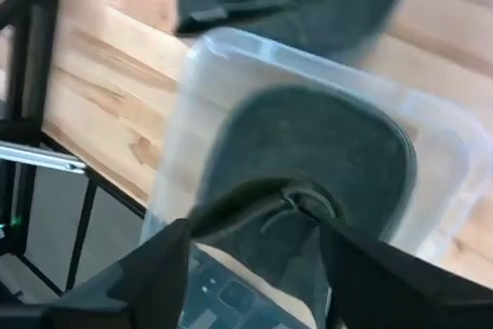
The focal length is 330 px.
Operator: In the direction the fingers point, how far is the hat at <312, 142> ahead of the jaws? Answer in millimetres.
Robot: 168 millimetres
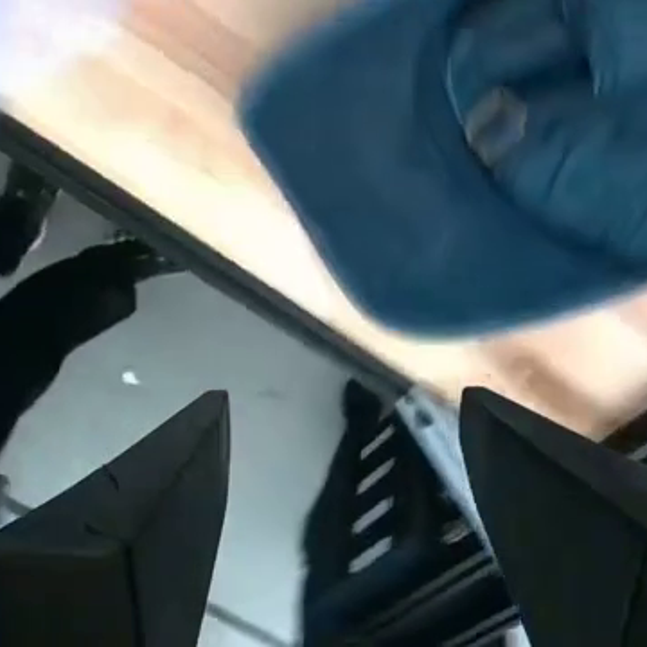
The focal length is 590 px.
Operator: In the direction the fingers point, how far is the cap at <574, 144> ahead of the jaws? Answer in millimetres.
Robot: 163 millimetres
